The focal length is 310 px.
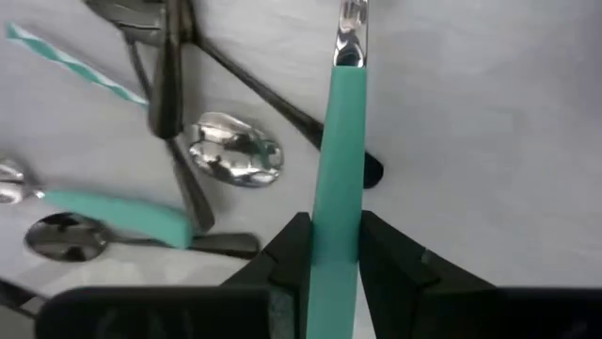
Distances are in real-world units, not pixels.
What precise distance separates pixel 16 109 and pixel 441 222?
0.27 meters

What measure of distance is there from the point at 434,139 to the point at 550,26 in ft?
0.19

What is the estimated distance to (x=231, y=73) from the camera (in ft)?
0.49

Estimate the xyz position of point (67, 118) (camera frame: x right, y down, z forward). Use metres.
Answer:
(-0.150, -0.033, 0.192)

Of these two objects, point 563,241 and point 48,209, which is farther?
point 48,209

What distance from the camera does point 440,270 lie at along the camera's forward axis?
0.06 meters

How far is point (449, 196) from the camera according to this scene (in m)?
0.14

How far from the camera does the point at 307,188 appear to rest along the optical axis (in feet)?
0.53

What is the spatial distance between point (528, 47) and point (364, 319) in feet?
0.52

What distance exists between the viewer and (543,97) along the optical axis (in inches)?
4.68

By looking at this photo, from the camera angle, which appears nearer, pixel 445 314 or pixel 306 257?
pixel 445 314

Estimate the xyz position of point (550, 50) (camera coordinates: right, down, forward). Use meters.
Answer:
(0.094, -0.045, 0.113)

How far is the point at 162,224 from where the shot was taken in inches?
7.27

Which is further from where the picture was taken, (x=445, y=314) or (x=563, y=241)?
(x=563, y=241)

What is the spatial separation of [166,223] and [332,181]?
133mm

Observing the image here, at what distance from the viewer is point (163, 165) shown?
18.2 centimetres

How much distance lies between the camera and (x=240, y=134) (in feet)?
0.51
